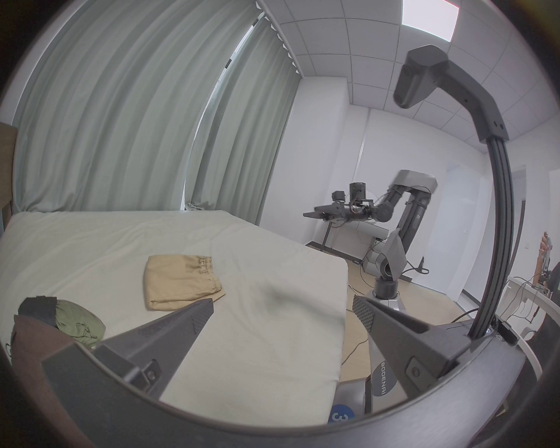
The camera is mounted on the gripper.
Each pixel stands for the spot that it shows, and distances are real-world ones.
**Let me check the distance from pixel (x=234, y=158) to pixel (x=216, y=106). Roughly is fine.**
Around 24 in

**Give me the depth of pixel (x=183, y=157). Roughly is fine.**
Around 43 in

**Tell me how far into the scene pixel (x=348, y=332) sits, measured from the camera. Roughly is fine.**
Around 40 in

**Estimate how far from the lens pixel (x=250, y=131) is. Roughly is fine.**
Around 64 in

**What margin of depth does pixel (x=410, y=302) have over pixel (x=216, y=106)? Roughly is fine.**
Around 17 in

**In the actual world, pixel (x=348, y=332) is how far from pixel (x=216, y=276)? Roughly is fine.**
Around 46 in

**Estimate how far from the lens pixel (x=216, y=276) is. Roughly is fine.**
Around 22 in

